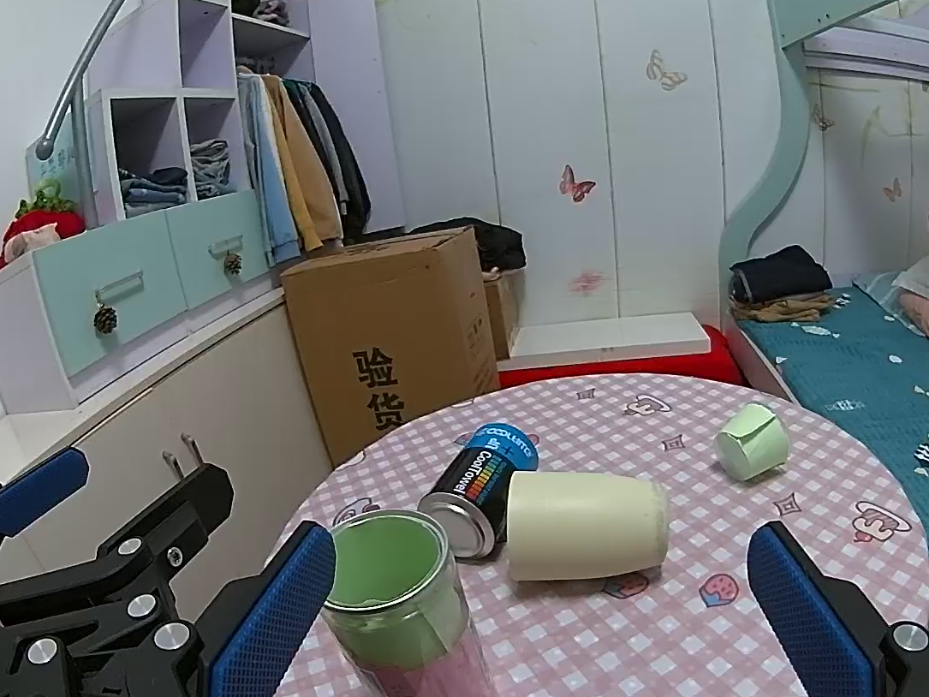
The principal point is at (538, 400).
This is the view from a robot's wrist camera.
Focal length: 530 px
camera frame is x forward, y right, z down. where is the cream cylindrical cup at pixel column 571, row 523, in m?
[0.331, 0.020, 0.094]
